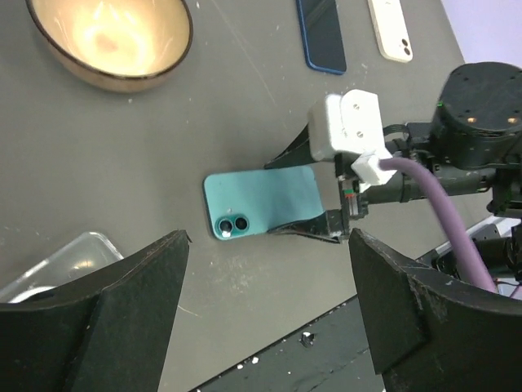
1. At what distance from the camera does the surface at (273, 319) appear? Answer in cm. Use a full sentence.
The range from the camera to the surface at (273, 319) is 34.3 centimetres.
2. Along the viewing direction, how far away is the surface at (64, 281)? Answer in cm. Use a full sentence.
The z-distance from the camera to the surface at (64, 281) is 26.3 centimetres.
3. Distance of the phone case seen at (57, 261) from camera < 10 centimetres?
No.
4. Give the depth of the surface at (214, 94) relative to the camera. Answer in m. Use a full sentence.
The surface at (214, 94) sits 0.369 metres from the camera.
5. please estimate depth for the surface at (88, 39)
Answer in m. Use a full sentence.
Measured from the camera, the surface at (88, 39) is 0.302 metres away.
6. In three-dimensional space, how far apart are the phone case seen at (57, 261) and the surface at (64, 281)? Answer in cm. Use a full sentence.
The direct distance between the phone case seen at (57, 261) and the surface at (64, 281) works out to 1.7 centimetres.
